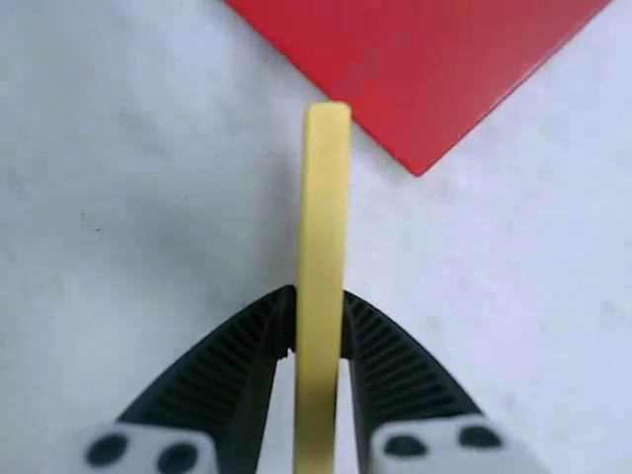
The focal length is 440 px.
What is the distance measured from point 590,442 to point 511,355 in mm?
51

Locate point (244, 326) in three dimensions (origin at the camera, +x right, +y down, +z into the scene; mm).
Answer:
(-20, 22, 109)

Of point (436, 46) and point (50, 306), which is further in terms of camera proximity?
point (50, 306)

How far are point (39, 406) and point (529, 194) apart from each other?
7.30 inches

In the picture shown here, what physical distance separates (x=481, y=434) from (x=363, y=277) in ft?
0.205

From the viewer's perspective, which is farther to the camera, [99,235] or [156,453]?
[99,235]

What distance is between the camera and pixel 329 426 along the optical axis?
0.109 metres

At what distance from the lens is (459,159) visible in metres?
0.115

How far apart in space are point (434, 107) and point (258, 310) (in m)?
0.066

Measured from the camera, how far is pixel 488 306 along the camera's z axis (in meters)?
0.135

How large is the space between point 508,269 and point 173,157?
0.099m

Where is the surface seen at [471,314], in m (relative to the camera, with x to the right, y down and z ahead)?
(0.044, 0.024, 0.136)

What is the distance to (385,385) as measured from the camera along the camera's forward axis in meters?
0.091

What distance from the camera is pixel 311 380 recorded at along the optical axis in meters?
0.107

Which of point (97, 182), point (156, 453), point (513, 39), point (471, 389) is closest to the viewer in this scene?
point (156, 453)

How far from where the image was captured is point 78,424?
0.562 feet

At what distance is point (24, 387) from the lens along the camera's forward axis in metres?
0.164

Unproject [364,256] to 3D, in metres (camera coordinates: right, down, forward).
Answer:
(0.011, 0.005, 0.129)

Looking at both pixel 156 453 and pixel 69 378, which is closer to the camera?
pixel 156 453

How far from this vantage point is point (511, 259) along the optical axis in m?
0.127

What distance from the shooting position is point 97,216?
12.8 cm

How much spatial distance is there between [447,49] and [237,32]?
0.048 meters

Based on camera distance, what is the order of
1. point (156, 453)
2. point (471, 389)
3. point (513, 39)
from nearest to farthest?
1. point (156, 453)
2. point (513, 39)
3. point (471, 389)
